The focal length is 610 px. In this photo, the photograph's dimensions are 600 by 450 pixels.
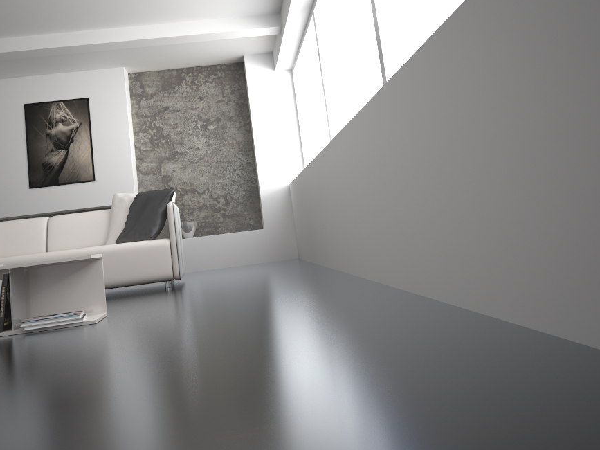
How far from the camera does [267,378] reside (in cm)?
137

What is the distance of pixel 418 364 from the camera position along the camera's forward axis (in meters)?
1.33

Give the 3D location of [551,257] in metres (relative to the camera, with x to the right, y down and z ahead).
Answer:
(0.56, 0.07, 1.40)

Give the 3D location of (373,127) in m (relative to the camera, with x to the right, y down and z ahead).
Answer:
(0.34, -0.45, 2.83)

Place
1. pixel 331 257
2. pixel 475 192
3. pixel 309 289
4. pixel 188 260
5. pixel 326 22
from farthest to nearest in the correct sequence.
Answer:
pixel 188 260
pixel 326 22
pixel 331 257
pixel 309 289
pixel 475 192

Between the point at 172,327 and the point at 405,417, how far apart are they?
1548mm

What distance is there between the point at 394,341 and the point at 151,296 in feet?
9.19

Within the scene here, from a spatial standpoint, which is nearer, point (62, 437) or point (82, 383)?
point (62, 437)

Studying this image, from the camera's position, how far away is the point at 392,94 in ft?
7.98

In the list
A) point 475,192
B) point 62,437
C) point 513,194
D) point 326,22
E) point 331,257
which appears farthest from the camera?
point 326,22

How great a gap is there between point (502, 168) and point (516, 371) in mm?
570

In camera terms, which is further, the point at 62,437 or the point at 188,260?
the point at 188,260

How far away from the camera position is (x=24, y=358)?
207 centimetres

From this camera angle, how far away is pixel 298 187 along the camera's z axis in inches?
247

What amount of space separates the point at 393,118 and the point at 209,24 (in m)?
3.93

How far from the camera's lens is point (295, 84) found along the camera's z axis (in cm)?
721

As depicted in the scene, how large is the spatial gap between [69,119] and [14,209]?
1.19 m

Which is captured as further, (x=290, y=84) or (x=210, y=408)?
(x=290, y=84)

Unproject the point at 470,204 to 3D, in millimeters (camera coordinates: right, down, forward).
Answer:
(499, -62, 1813)

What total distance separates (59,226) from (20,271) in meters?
2.32

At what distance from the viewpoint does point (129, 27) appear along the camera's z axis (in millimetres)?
5770

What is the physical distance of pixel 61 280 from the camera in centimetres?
313

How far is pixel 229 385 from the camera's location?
4.42 ft
